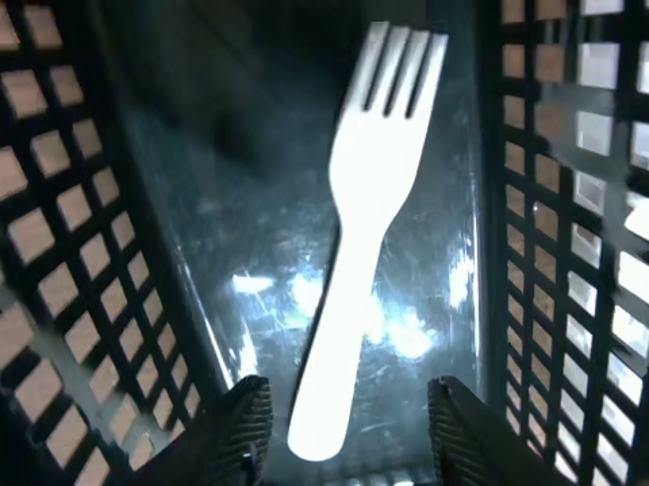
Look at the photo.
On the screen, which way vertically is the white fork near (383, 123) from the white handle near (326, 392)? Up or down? up
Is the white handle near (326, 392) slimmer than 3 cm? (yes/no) yes
